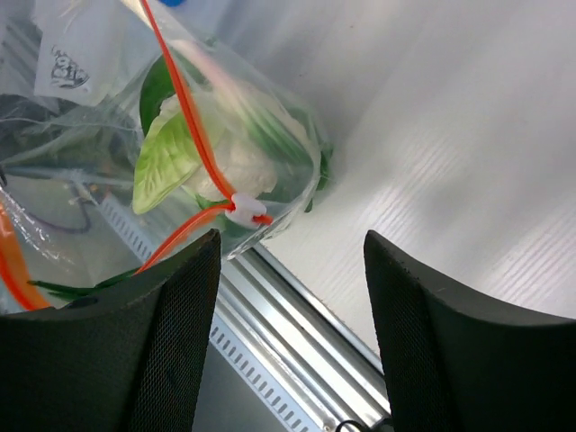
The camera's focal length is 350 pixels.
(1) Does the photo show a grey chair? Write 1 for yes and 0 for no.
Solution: 0
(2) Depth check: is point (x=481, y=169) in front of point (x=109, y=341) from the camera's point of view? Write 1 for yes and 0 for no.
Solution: 0
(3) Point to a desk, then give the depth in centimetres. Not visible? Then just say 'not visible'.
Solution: (x=468, y=135), 30 centimetres
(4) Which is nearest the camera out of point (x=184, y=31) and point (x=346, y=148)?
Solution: Of point (x=184, y=31) and point (x=346, y=148), the one in front from the camera's view is point (x=184, y=31).
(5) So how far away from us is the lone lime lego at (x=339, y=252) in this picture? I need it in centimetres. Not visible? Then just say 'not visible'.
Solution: not visible
